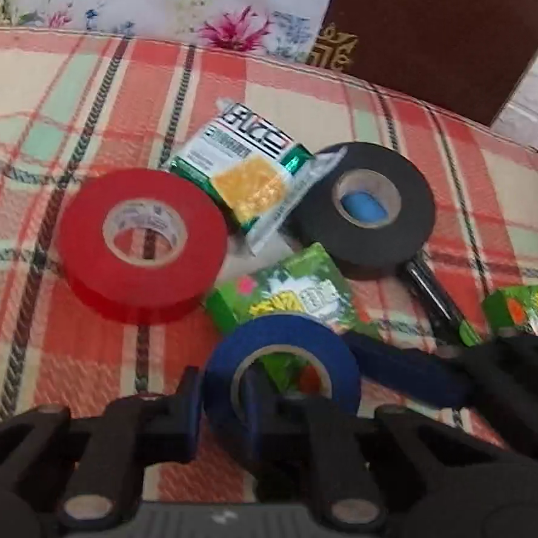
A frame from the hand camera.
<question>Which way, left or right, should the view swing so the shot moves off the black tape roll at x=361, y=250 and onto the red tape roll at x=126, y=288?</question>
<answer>left</answer>
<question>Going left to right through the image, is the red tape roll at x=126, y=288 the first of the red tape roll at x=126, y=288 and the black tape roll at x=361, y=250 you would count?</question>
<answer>yes</answer>
